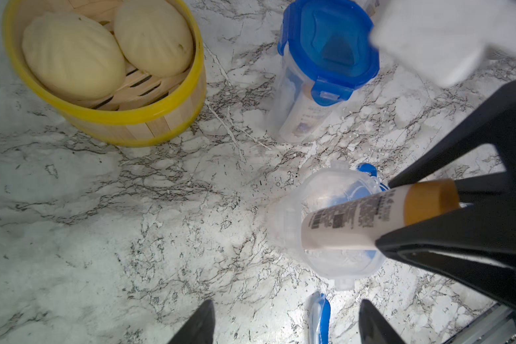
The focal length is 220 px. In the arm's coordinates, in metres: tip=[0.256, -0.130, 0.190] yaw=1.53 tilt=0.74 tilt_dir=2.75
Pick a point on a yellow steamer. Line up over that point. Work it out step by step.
Yellow steamer: pixel (113, 121)
Spot straight below the gripper: (238, 264)
Gap right in the picture ≈ -0.123 m
Gap up in the picture ≈ 0.126 m
Picture right, in the arm's axes = (cos(yaw), sin(yaw)) = (cos(1.53), sin(1.53)) = (0.041, 0.999)
Picture up, in the arm's axes = (-sin(yaw), cos(yaw)) = (-0.999, 0.041)
Move = gap right · picture right + gap up · picture up = -0.123 · (0.041, 0.999) + 0.126 · (-0.999, 0.041) = (-0.131, -0.118) m
New position = tip + move = (0.256, -0.130) + (-0.131, -0.118) = (0.125, -0.248) m
Length of the move = √((-0.131)² + (-0.118)²) = 0.176 m
Already lined up (within 0.02 m)? 0.176 ≥ 0.02, so no
